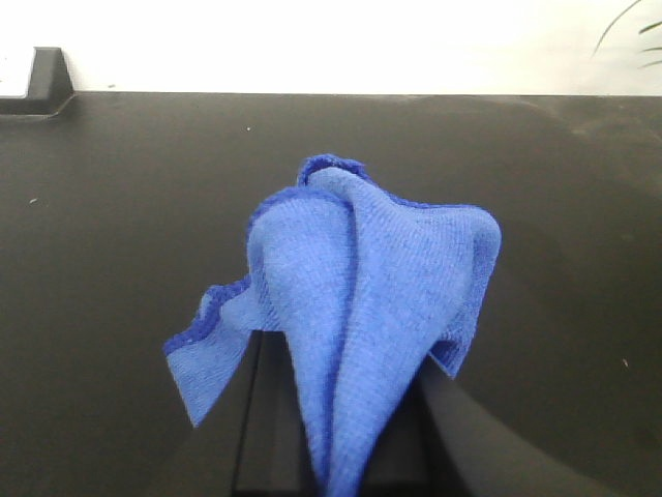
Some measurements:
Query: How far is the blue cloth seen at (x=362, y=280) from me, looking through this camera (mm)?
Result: roughly 101 mm
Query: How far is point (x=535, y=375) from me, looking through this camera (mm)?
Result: roughly 401 mm
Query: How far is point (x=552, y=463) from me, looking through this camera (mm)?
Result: roughly 68 mm
